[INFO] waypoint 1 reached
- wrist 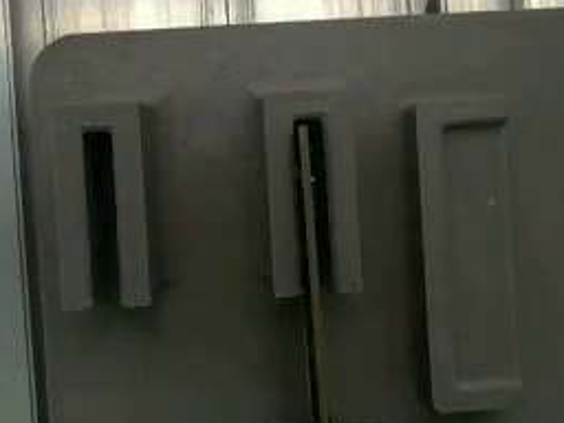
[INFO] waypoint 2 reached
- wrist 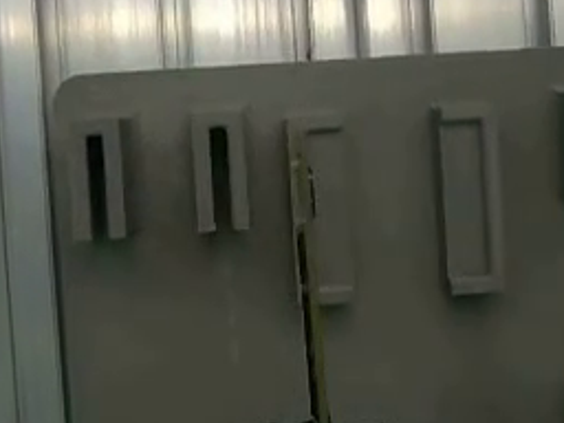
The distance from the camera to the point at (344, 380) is 28 centimeters.
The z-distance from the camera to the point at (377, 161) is 28 centimeters.
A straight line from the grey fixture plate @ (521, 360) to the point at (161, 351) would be 11 centimeters long.
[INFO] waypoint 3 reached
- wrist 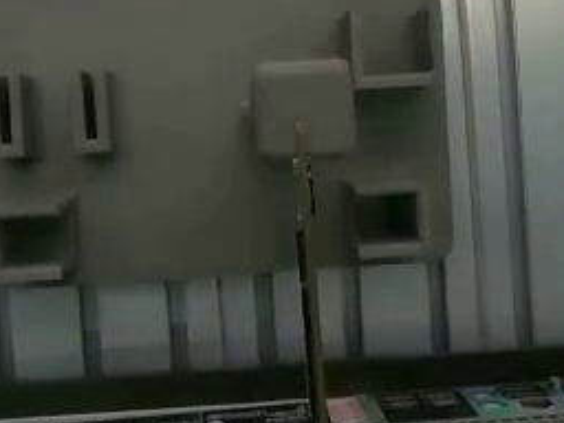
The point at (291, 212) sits 39 centimeters from the camera.
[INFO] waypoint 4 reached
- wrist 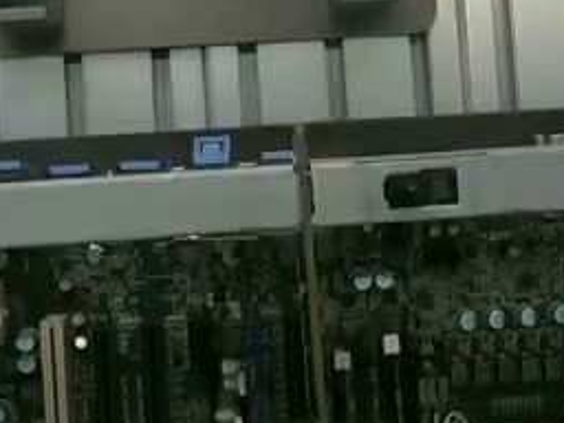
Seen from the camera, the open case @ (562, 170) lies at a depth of 23 centimeters.
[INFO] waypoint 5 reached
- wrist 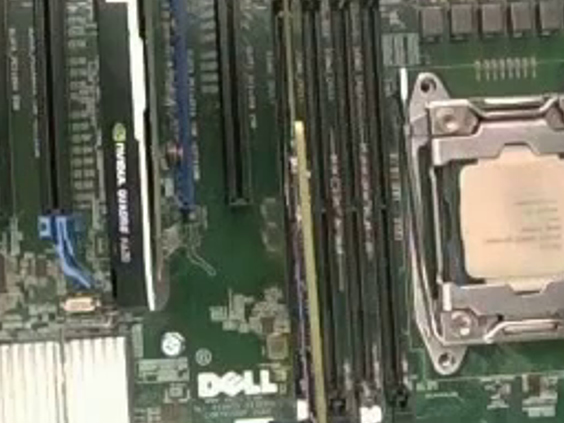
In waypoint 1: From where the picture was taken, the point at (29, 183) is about 18 centimeters away.
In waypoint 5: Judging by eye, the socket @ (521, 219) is 30 centimeters from the camera.
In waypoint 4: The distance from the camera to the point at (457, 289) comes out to 39 centimeters.
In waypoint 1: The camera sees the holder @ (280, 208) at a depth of 16 centimeters.
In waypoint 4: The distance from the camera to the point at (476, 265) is 39 centimeters.
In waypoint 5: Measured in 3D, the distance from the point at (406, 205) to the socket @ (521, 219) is 4 centimeters.
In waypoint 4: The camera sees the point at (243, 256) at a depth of 38 centimeters.
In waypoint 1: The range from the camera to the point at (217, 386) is 17 centimeters.
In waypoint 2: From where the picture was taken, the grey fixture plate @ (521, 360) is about 29 centimeters away.
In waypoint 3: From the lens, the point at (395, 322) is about 41 centimeters away.
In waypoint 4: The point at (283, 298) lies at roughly 39 centimeters from the camera.
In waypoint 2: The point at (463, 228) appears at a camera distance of 27 centimeters.
